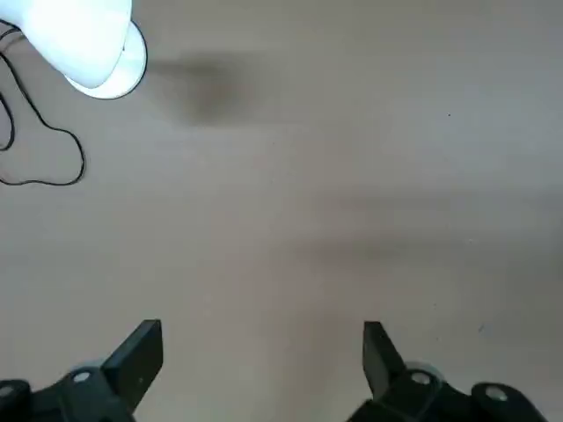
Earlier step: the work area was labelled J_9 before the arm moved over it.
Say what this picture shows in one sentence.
A robot's two black gripper fingers reach in over a plain greyish-beige surface, with a smooth white object that looks like a lamp and a thin black cable at the top left.

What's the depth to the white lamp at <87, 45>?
28.4 centimeters

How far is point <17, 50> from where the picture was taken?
54.5 centimeters

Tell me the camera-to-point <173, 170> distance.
58.1 centimeters

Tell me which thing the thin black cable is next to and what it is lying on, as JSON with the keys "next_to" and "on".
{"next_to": "white object", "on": "greyish-beige surface"}

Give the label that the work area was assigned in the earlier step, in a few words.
The label was J_9.

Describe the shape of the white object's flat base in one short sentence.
The base appears round, like a disc.

